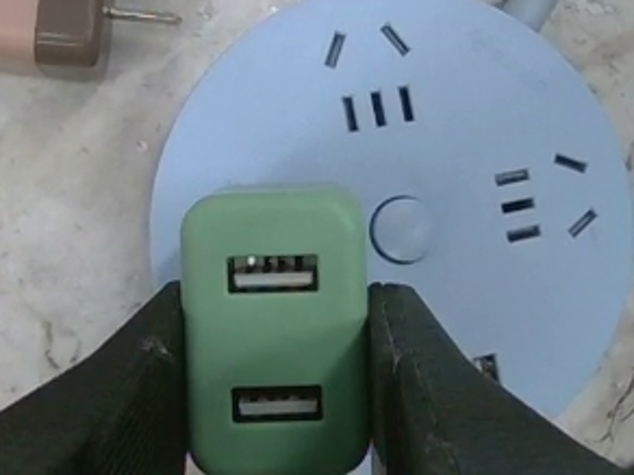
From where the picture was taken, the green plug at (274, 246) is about 0.129 meters away.
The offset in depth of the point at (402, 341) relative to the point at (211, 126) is -0.079 meters.
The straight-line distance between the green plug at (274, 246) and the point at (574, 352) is 0.104 meters.
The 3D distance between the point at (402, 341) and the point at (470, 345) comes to 0.092 meters.
